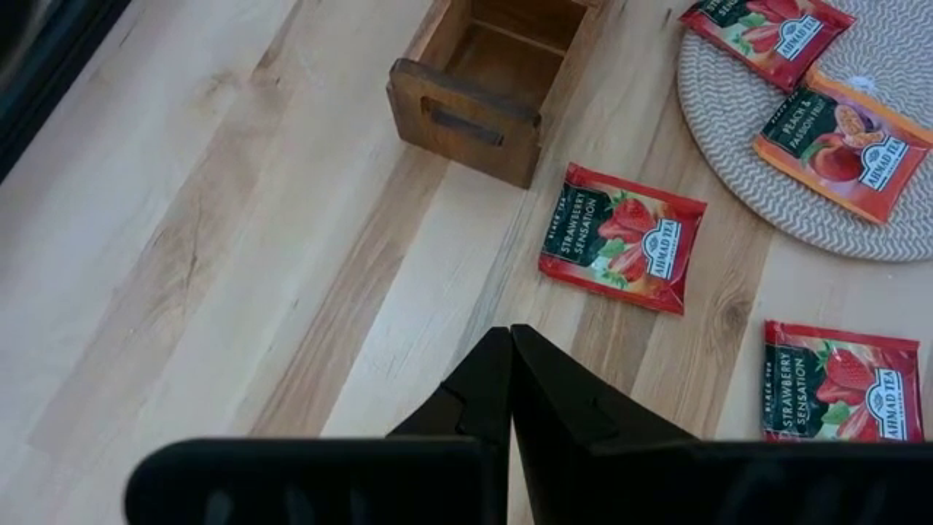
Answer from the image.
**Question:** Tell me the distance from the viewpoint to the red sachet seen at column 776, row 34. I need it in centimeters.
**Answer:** About 26.2 centimeters.

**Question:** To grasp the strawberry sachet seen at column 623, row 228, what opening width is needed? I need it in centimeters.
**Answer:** About 7.1 centimeters.

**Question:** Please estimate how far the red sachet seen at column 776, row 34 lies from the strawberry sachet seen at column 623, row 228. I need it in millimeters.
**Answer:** About 145 millimeters.

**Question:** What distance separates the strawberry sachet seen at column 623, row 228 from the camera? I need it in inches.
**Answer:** About 9.6 inches.

